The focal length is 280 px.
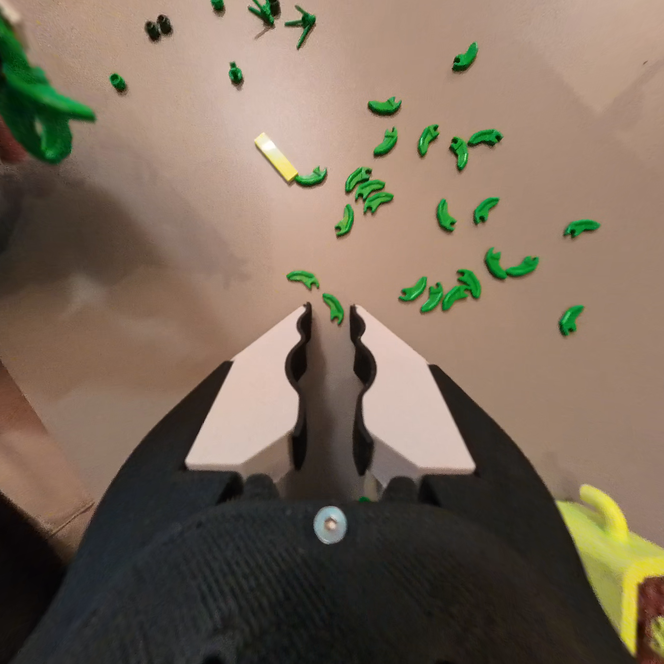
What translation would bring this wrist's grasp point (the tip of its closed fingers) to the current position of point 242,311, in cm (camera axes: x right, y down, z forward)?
(-5.2, 0.3, 0.9)

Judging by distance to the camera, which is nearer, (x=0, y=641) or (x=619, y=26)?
(x=0, y=641)

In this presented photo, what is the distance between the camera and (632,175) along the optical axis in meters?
0.162

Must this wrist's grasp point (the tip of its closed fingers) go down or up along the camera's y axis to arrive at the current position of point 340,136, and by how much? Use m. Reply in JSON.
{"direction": "up", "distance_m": 0.101}

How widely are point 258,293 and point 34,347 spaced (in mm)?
133

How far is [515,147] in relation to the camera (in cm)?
16.3

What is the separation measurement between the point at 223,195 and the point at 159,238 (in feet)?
0.150

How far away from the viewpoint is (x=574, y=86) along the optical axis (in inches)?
6.47

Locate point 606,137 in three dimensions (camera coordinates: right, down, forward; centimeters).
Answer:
(16.0, -11.4, 16.3)

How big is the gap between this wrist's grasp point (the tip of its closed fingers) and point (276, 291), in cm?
3.5

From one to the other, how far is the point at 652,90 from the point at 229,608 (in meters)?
0.299

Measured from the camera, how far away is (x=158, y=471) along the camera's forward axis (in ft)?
0.203

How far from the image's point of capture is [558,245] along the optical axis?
0.527 feet

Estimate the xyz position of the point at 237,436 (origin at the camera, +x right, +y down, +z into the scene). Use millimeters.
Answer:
(-24, 26, 70)

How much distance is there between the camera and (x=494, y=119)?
16.4cm

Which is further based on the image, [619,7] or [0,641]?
[619,7]

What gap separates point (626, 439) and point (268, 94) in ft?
0.935

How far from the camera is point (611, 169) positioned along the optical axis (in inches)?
6.37

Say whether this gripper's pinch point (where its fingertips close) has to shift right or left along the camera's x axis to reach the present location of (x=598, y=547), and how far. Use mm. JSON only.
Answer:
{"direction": "right", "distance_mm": 114}

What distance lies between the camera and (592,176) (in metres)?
0.162

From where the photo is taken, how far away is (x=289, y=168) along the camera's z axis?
16.1 centimetres

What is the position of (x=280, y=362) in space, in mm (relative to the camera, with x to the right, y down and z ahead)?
(-17, 10, 93)

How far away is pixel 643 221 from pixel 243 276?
233 millimetres

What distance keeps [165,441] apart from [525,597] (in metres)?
0.076
